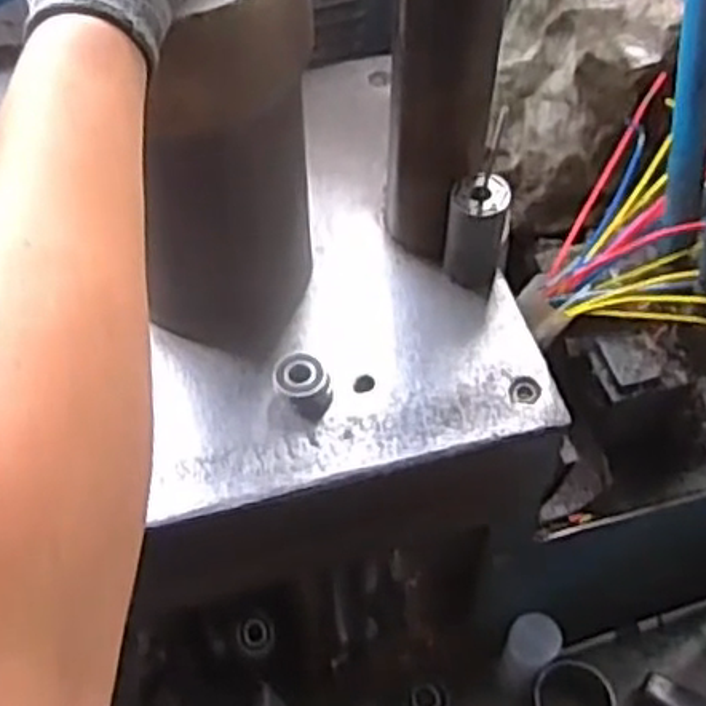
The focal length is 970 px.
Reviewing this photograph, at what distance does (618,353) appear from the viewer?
75.4cm

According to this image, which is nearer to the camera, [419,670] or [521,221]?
[521,221]

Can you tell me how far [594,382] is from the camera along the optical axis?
0.757m

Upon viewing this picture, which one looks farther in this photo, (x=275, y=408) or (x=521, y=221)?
(x=521, y=221)

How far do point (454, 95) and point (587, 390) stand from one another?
276 millimetres

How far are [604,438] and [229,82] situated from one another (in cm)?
42.8

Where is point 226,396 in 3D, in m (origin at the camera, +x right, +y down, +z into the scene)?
(-0.084, 0.029, 0.629)

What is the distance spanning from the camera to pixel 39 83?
36.2 centimetres

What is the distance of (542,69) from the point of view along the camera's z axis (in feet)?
2.739

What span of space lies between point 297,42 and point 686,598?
71.4 cm

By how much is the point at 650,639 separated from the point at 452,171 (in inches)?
22.44

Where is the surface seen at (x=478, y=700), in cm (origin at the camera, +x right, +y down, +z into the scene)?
(11.9, 33.4, 92.7)

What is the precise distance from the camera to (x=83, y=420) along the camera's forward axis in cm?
28.6

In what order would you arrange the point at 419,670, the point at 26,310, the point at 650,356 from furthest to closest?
1. the point at 419,670
2. the point at 650,356
3. the point at 26,310

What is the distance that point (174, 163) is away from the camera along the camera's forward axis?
523mm

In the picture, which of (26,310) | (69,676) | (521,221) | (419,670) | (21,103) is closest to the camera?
(69,676)

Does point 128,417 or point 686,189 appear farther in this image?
point 686,189

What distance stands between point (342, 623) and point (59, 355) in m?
0.690

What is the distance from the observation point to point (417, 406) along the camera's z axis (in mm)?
630

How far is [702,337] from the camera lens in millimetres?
754

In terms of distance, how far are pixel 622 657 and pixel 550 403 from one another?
0.456m

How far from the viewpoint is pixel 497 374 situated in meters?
0.641

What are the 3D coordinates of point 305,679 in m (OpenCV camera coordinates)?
(-0.045, 0.306, 0.897)
